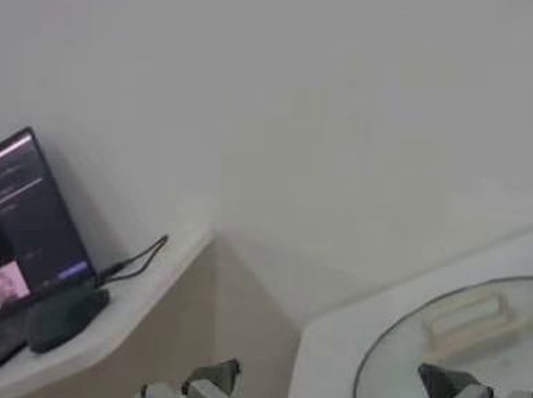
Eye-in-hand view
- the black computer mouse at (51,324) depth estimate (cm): 45.8
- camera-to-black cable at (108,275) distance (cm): 68.2
